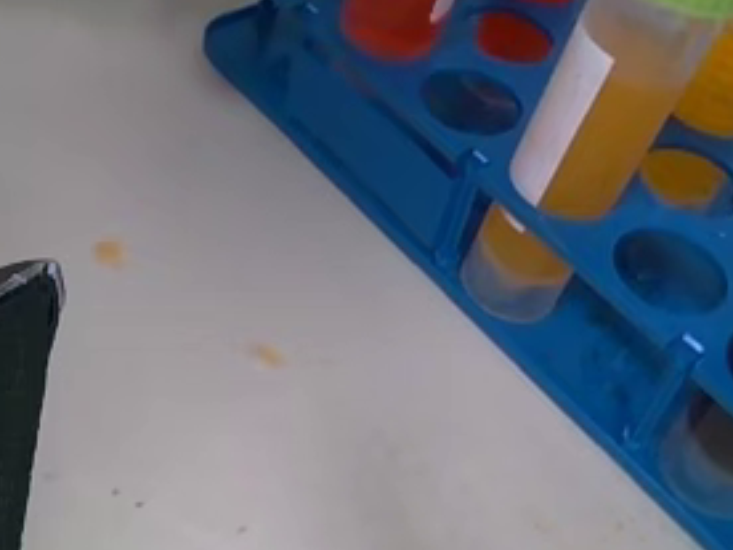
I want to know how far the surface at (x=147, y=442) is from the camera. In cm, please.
roughly 25.3 cm
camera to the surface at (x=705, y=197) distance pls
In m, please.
roughly 0.274 m
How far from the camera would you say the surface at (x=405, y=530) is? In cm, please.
roughly 25.1 cm
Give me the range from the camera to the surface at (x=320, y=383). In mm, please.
roughly 274 mm
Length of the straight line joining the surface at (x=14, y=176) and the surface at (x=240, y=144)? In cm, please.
roughly 6.9 cm
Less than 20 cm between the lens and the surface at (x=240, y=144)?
no
